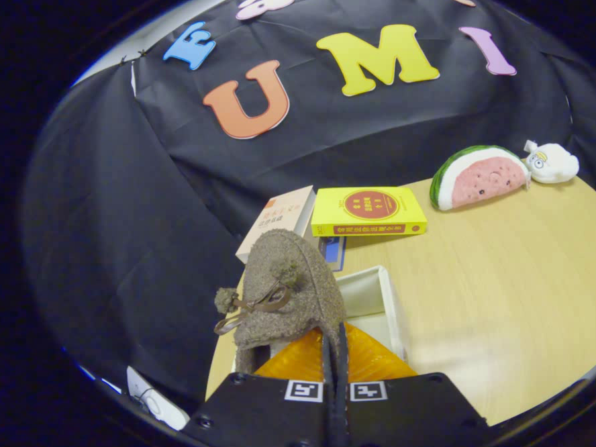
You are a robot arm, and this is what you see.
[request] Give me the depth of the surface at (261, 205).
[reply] Seen from the camera, the surface at (261, 205) lies at a depth of 0.957 metres.
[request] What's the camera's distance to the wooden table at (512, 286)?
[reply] From the viewpoint of this photo, the wooden table at (512, 286) is 0.217 metres away.
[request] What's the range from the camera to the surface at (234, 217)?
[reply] Looking through the camera, the surface at (234, 217) is about 1.016 metres away.
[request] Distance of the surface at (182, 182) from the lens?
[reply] The scene depth at the surface at (182, 182) is 0.885 metres.
